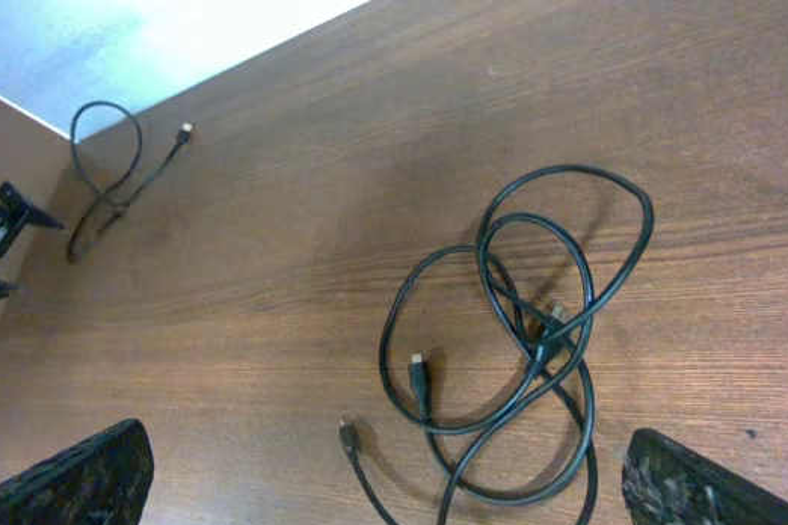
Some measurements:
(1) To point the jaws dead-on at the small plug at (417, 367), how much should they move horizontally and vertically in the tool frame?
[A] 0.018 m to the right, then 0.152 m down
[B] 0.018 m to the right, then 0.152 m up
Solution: A
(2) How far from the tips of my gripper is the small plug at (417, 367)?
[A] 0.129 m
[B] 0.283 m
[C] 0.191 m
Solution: B
